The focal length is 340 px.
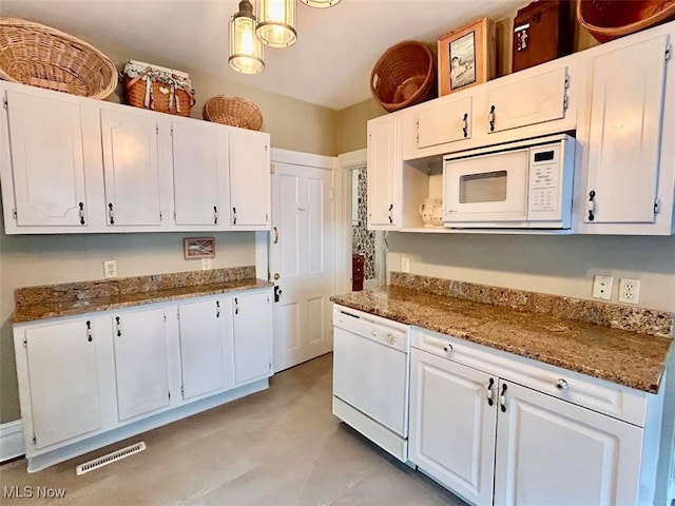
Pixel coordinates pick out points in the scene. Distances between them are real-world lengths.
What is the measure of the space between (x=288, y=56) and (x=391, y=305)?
76.6 inches

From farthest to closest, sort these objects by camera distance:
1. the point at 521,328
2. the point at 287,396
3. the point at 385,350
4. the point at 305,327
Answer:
1. the point at 305,327
2. the point at 287,396
3. the point at 385,350
4. the point at 521,328

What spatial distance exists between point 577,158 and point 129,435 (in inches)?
125

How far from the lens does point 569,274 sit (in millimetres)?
1886

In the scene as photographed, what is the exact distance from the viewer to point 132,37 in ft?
7.50

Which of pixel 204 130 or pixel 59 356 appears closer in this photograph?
pixel 59 356

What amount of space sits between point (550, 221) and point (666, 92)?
63 centimetres

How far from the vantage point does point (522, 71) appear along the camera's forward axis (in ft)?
5.75

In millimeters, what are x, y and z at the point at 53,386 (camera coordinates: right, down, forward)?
(-1663, 781, 1998)

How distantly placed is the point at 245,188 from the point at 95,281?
4.13 ft

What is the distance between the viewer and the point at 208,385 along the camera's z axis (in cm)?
261

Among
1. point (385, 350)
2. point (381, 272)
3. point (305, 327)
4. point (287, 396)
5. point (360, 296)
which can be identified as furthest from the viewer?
point (381, 272)

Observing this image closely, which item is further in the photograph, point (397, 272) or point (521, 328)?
point (397, 272)

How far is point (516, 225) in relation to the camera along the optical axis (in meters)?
1.73

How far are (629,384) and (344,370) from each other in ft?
5.15

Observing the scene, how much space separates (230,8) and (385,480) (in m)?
2.87

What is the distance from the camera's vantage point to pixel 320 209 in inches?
140

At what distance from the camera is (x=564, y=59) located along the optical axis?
161 cm

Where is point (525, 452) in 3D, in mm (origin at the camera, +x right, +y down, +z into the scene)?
(811, 861, 1471)

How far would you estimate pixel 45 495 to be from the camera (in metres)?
1.85

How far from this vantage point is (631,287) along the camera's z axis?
1675 mm

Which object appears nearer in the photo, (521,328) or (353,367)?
(521,328)

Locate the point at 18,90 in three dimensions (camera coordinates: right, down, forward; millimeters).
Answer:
(-1747, -892, 1870)
